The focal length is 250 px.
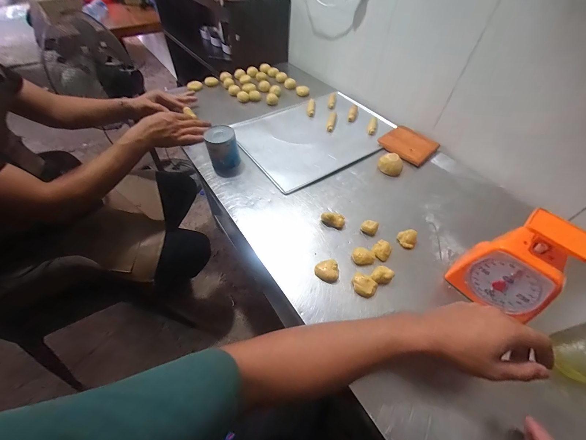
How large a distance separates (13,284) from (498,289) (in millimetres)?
960

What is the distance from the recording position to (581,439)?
0.32 metres

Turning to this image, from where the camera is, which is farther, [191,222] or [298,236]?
[191,222]

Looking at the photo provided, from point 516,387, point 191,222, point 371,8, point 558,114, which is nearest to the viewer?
point 516,387

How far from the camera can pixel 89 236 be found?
766 mm

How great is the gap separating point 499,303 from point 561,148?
41.9 cm

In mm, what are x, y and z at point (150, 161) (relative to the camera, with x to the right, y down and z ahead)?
(-950, -390, 1648)

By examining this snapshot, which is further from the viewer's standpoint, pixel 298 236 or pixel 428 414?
pixel 298 236

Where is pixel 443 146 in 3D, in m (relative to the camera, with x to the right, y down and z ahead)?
(0.424, -0.207, 0.696)

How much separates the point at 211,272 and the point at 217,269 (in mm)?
34

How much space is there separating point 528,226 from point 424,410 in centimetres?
29.1

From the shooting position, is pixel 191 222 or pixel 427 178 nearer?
pixel 427 178

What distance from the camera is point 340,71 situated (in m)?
0.91

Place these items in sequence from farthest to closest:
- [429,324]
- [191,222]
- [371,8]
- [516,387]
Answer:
[191,222]
[371,8]
[516,387]
[429,324]

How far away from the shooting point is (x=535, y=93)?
22.26 inches

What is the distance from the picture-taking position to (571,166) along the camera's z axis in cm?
54.0

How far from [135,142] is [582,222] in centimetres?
102.8

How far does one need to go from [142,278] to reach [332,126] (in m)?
0.74

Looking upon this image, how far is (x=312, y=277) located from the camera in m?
0.44

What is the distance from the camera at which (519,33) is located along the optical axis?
0.54 metres

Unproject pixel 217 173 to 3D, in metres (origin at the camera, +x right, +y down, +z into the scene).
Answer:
(-0.189, -0.117, 0.624)

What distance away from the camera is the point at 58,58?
1194 millimetres

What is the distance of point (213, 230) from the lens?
57.44 inches
